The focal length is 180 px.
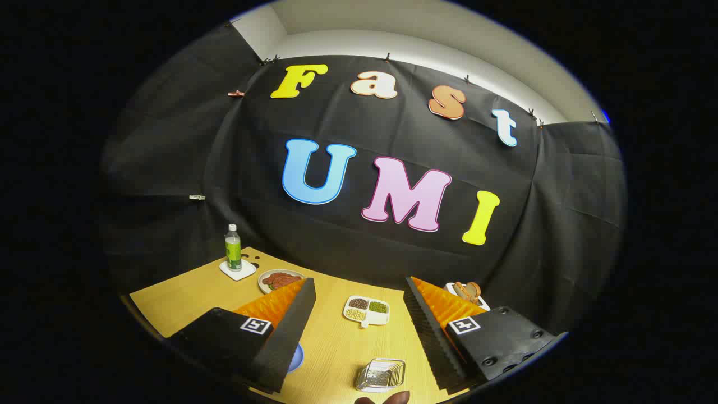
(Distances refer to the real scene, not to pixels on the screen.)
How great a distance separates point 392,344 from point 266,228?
2.782 feet

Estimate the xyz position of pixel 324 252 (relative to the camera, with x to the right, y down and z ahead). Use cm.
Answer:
(-19.6, 24.3, 87.6)

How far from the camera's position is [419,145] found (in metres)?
0.803

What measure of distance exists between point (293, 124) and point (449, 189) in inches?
34.43

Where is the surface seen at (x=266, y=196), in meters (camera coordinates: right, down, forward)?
(-0.508, -0.079, 0.860)

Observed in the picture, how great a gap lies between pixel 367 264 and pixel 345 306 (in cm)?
32.7

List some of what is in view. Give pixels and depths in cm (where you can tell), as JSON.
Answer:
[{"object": "bottle", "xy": [233, 248], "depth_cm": 57.7}, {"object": "wire cutlery holder", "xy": [381, 375]}, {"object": "white coaster", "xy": [238, 270], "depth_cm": 59.7}]

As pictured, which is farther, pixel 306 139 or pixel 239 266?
pixel 306 139

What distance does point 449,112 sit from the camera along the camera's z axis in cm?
77.5

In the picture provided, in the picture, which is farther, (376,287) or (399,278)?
(399,278)

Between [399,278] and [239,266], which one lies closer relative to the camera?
[239,266]

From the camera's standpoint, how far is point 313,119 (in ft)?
2.636

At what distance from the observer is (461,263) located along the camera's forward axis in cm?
86.2

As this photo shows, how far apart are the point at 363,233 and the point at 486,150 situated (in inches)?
32.93

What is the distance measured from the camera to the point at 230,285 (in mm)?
494

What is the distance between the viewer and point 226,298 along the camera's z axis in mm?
413

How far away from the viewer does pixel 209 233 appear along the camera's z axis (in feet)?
2.860

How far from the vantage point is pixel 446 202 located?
82.8cm
